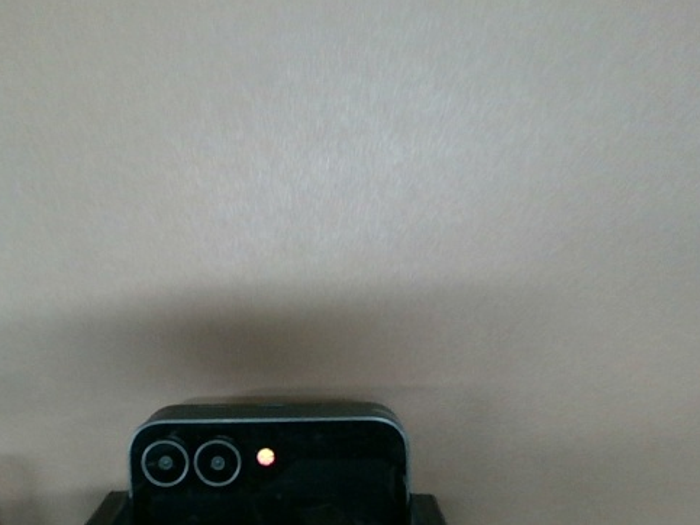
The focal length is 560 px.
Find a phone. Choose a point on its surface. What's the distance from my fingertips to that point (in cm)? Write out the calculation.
Where the fingertips would meet: at (270, 514), depth ≈ 16.4 cm
Phone: at (270, 506), depth ≈ 13.9 cm
Forward = object depth − fingertip depth = 13.9 − 16.4 = -2.5 cm
Right of the fingertips ≈ 0.1 cm
Down from the fingertips ≈ -1.1 cm
Distance = √(forward² + right² + down²) = √((-2.5)² + 0.1² + (-1.1)²) = 2.7 cm
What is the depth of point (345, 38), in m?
0.160
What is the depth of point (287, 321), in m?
0.168
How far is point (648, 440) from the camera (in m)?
0.171
